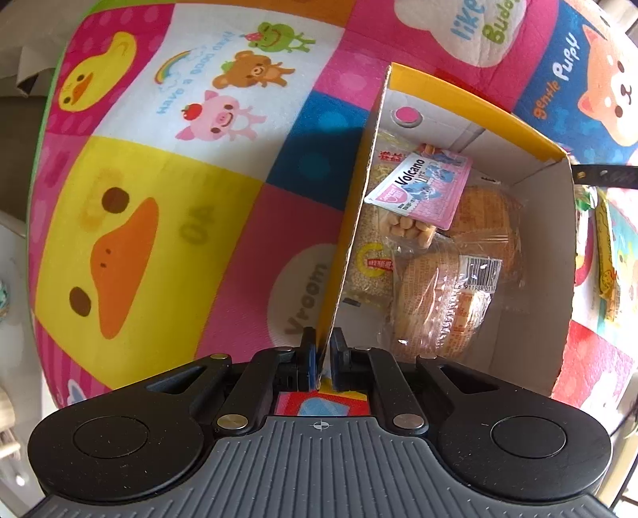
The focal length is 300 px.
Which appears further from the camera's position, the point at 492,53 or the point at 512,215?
the point at 492,53

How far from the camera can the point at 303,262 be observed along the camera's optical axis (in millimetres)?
207

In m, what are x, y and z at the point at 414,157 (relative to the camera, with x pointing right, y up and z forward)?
(0.061, 0.067, 0.175)

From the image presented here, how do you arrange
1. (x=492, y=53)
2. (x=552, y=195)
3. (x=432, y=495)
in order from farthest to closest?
(x=492, y=53)
(x=552, y=195)
(x=432, y=495)

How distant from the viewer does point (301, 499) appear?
39 mm

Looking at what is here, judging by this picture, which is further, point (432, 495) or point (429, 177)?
point (429, 177)

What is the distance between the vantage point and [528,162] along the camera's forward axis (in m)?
0.169

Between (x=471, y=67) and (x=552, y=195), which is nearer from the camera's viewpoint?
(x=552, y=195)

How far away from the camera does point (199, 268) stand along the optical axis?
0.195m

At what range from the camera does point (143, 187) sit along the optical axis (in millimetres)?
198

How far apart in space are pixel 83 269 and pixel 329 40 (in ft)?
1.005

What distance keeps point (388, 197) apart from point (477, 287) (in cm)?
7.2

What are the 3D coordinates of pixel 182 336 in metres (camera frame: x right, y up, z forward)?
(-0.095, -0.051, 0.186)

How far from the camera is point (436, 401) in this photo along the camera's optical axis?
0.246 feet

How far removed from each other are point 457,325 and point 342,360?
3.45 inches

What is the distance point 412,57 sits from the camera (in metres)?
0.236

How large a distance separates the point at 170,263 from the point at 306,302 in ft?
0.331

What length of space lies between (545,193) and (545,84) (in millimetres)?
177

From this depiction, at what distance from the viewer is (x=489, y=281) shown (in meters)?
0.152

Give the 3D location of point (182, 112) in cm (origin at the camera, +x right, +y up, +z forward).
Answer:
(-11.7, 12.8, 21.2)

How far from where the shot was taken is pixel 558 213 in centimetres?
14.9

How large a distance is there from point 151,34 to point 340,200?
30.7 cm

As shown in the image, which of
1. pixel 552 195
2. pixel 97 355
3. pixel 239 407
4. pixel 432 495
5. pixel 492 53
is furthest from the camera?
pixel 492 53
